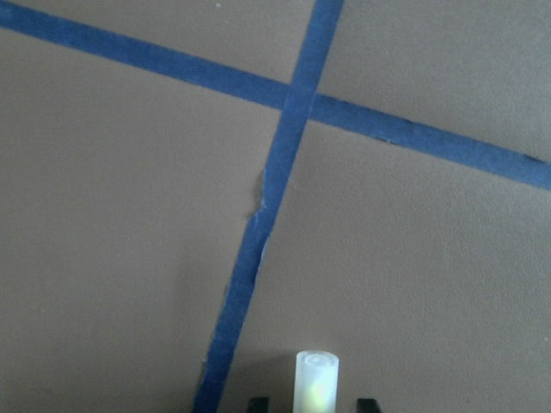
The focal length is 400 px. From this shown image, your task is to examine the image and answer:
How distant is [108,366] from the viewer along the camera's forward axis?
16.0cm

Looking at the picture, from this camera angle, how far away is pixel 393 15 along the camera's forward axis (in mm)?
148

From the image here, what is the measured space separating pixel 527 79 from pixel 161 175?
14.3cm

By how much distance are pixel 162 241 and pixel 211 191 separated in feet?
0.09

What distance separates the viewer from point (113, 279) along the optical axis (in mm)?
158

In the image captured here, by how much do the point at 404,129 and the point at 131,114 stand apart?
0.344 feet

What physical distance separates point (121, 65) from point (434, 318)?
15.5 centimetres

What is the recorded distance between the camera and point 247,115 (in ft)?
0.50

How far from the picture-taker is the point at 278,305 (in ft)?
0.51

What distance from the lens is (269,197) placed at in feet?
0.51

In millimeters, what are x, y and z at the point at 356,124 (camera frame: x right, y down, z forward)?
(30, -31, 151)

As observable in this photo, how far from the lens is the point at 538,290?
0.15 metres

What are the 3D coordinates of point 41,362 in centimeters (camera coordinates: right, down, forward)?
(-9.6, 6.4, 16.1)

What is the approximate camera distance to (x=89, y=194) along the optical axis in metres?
0.16

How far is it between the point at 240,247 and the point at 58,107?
0.09 metres

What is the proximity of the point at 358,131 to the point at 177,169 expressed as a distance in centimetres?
7.1

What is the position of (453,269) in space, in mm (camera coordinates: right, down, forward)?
(68, 25, 152)

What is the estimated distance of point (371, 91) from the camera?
15.0 cm
